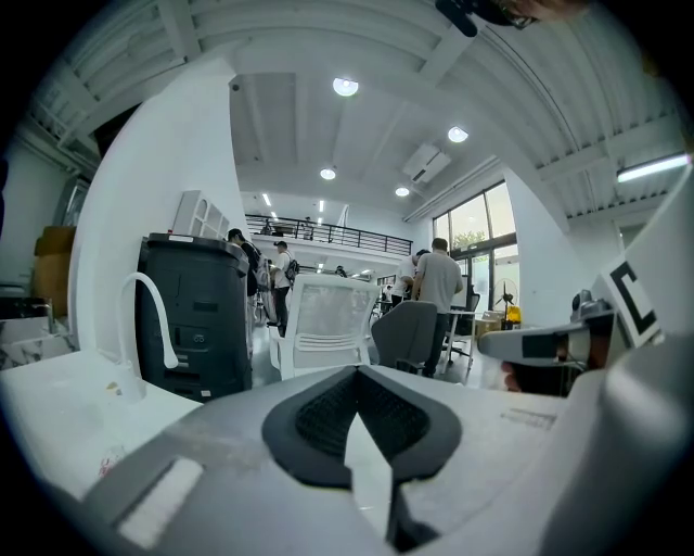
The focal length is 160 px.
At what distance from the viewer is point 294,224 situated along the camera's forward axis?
5.998 meters

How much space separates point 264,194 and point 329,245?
3448 millimetres

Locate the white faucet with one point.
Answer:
[167,337]

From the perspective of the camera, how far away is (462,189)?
12.921 feet

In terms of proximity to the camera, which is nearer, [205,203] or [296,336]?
[296,336]

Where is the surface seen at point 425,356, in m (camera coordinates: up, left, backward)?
(-0.471, -0.473, -0.903)

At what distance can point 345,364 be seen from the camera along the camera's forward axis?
0.794m

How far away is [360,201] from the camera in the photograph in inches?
233.92

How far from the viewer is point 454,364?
1787 millimetres

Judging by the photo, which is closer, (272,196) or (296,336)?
(296,336)

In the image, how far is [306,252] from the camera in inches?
222.77

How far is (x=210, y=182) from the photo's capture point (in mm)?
1699

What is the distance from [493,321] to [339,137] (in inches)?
246.62

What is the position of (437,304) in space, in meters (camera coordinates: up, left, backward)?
(-0.224, -0.823, -1.406)

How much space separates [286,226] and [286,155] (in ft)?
8.523

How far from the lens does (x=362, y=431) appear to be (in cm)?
33.2

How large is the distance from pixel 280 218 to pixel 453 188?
616.5cm
